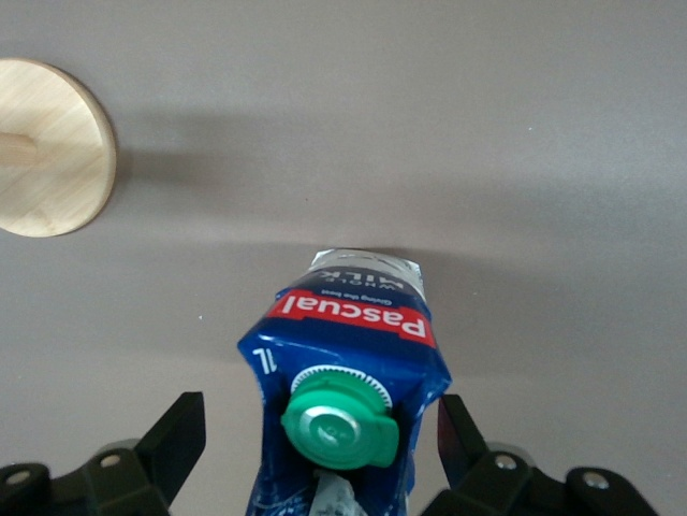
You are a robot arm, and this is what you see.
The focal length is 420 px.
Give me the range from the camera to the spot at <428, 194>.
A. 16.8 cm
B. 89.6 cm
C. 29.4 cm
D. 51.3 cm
C
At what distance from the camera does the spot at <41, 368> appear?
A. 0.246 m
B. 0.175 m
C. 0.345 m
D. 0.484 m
C
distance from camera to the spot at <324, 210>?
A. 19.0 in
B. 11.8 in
B
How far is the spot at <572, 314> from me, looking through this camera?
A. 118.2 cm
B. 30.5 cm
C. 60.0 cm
B
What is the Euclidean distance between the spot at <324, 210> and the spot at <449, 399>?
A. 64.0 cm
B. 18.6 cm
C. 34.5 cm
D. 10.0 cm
B
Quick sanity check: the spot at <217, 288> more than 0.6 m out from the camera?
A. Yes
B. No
B
